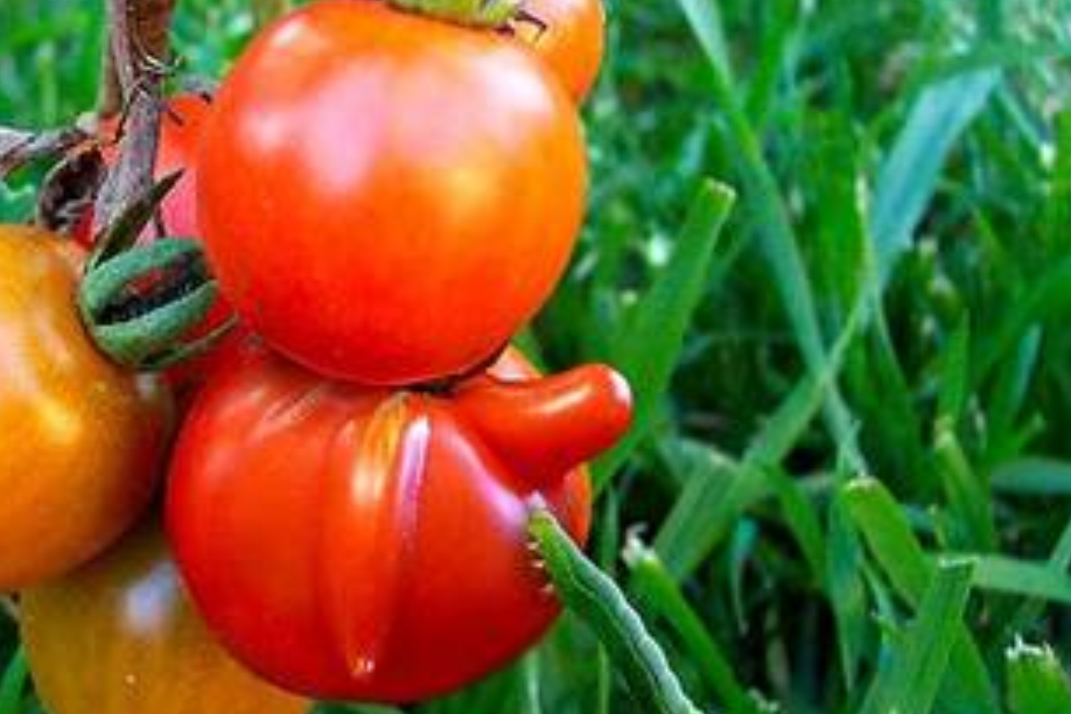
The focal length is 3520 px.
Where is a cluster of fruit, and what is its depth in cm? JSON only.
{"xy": [264, 425], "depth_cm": 43.3}
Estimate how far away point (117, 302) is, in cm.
44.4
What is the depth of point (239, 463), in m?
0.432
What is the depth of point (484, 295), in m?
0.414
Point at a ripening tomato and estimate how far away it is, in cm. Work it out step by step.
Pixel: (379, 519)
Edges: (180, 558), (621, 435)
Size in the image = √((621 − 180)² + (558 − 435)²) = 458 px
Real size ≈ 5.7 cm
Depth = focal length × real size / size in the image = 3520 × 5.7 / 458 = 43.8 cm
